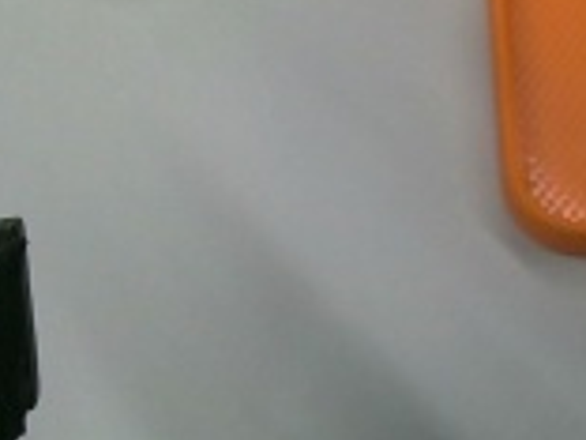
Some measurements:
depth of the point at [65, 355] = 6 inches
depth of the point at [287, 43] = 7 inches
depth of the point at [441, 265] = 6 inches
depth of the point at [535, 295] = 6 inches
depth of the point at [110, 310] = 6 inches
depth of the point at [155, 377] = 6 inches
